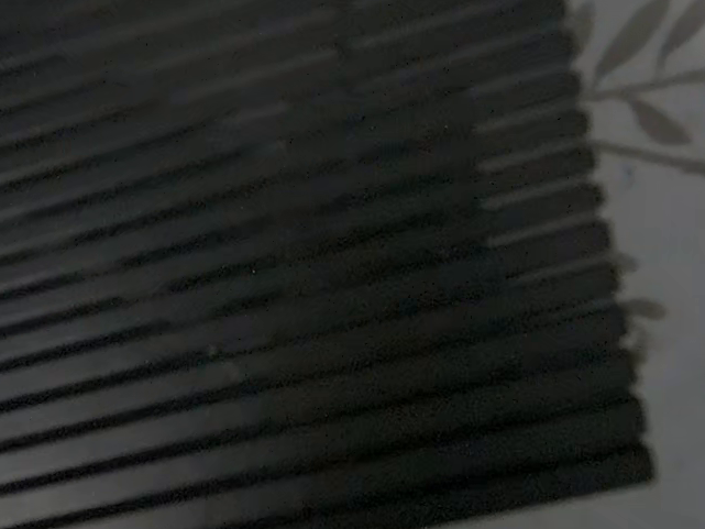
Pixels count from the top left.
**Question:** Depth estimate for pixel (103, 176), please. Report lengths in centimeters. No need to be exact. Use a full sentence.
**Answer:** The z-distance from the camera to pixel (103, 176) is 7 cm.

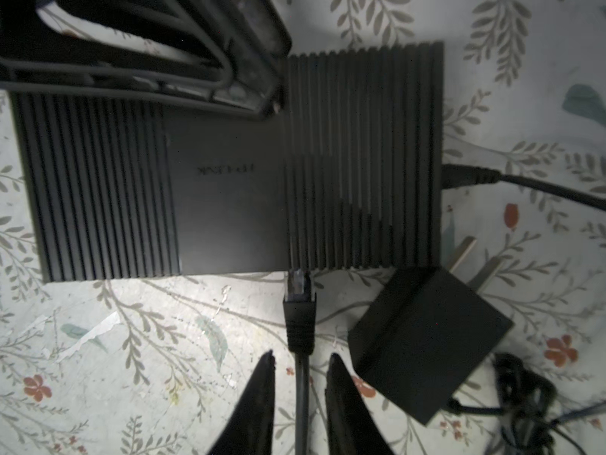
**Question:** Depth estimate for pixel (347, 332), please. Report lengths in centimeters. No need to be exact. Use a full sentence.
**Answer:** The z-distance from the camera to pixel (347, 332) is 12 cm.

